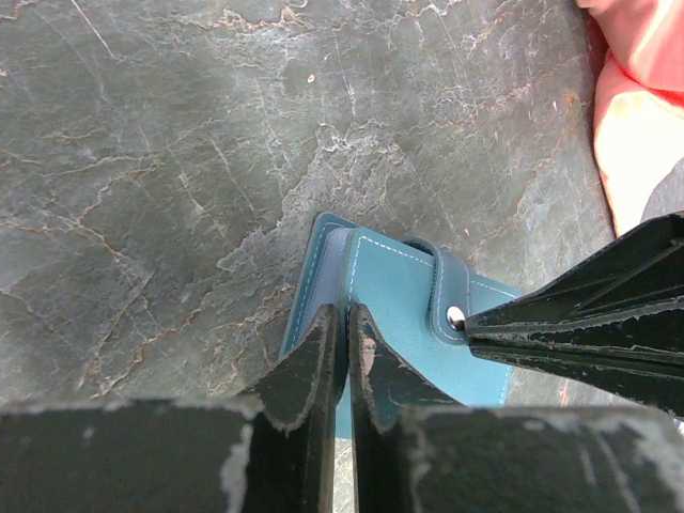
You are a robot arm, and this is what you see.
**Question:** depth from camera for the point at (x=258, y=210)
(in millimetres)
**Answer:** 158 millimeters

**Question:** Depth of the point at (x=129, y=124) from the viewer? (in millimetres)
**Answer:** 132 millimeters

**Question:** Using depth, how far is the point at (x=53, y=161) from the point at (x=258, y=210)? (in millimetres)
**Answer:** 60 millimeters

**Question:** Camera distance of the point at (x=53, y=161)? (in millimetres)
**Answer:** 121 millimeters

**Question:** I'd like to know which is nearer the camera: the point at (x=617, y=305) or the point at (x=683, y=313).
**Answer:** the point at (x=683, y=313)

